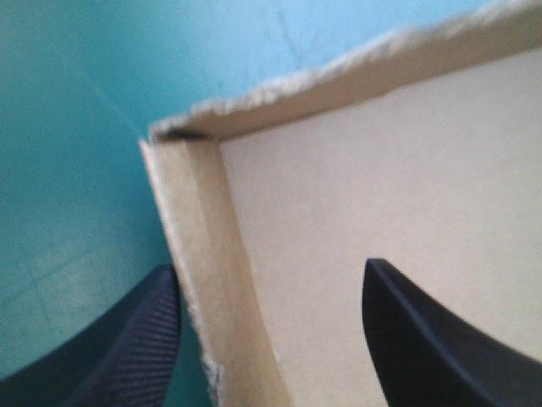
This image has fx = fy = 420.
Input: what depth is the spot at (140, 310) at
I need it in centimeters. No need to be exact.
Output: 9 centimeters.
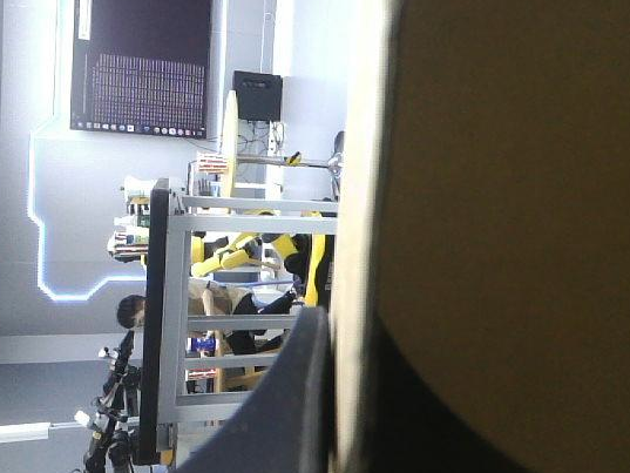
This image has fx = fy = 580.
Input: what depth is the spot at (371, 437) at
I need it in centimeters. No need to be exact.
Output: 7 centimeters.
